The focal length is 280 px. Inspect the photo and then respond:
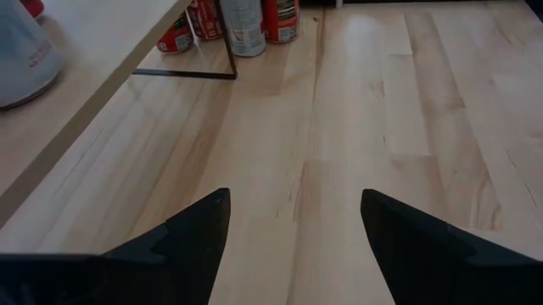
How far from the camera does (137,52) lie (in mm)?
210

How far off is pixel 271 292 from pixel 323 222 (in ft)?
0.255

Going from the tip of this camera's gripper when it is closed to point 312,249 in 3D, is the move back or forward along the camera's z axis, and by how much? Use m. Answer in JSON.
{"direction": "forward", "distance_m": 0.136}

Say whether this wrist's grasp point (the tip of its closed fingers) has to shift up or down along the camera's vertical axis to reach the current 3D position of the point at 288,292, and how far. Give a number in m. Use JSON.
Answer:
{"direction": "down", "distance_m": 0.094}

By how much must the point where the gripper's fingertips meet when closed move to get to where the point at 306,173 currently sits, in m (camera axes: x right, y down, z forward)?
(0.025, 0.000, 0.185)

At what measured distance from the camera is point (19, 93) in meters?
0.166

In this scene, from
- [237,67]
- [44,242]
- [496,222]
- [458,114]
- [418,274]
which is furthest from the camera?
[237,67]

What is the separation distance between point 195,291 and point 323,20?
1.657 ft

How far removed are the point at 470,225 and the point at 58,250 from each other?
0.390m

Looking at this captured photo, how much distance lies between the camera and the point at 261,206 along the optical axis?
276 mm

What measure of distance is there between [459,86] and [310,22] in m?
0.264

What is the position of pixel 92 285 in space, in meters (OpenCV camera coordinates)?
(-0.024, 0.017, 0.036)

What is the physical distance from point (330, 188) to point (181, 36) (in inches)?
13.59

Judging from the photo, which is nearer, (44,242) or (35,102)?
(35,102)

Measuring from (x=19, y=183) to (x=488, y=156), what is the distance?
384mm

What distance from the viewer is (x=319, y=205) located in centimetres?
27.0

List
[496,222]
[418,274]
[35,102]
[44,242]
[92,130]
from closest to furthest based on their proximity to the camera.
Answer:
[418,274] < [35,102] < [496,222] < [44,242] < [92,130]

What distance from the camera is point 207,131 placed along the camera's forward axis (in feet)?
1.134

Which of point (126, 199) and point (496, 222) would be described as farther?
point (126, 199)

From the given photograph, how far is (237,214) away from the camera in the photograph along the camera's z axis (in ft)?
0.894

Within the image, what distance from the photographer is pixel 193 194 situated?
0.292 m

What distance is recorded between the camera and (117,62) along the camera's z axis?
0.644 feet

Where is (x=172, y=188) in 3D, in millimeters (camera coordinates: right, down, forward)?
(-110, 36, 299)

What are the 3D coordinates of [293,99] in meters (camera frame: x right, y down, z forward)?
(0.027, -0.074, 0.366)

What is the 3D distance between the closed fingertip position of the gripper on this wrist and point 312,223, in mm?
159

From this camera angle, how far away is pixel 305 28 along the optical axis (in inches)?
18.62

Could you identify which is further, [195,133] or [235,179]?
[195,133]
